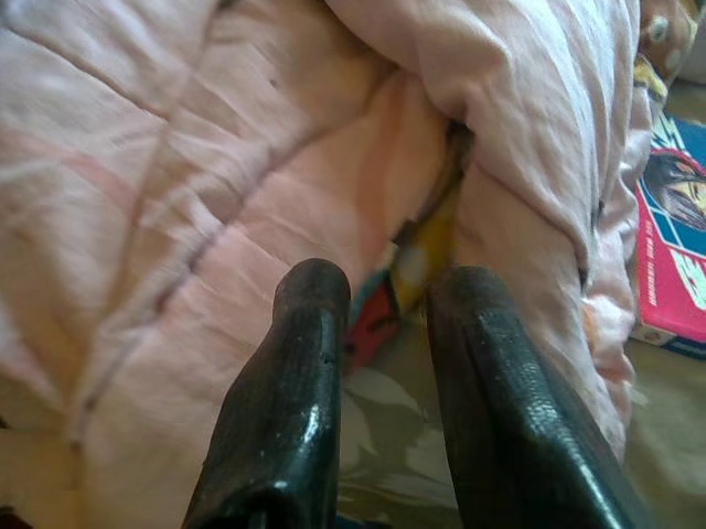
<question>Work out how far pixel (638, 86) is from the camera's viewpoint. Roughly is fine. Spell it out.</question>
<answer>One hundred ninety-five millimetres</answer>
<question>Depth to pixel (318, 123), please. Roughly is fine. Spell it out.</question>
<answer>One hundred fifty-four millimetres</answer>
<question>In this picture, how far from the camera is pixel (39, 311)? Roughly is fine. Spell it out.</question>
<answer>One hundred forty-one millimetres</answer>
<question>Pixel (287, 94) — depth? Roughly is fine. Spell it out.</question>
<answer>One hundred fifty-nine millimetres</answer>
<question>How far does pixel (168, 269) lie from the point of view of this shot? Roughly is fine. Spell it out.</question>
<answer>One hundred twenty-eight millimetres</answer>
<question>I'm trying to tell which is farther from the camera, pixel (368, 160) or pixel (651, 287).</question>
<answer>Pixel (651, 287)</answer>
